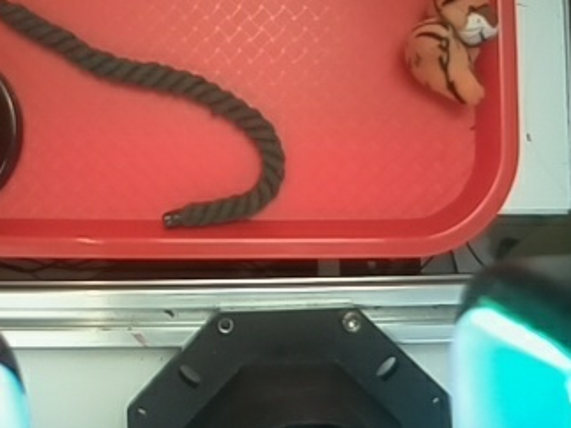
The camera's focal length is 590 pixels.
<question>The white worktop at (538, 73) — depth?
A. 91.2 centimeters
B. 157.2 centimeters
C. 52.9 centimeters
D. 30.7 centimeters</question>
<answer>D</answer>
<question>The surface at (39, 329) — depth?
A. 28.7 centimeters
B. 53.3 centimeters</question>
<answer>A</answer>
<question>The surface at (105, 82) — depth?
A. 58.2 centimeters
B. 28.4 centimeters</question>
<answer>B</answer>
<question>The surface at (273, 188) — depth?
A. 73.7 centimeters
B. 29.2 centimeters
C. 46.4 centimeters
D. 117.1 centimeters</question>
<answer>B</answer>
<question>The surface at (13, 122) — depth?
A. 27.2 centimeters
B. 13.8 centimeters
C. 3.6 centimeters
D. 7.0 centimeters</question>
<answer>A</answer>
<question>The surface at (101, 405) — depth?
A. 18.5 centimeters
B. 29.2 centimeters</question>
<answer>B</answer>
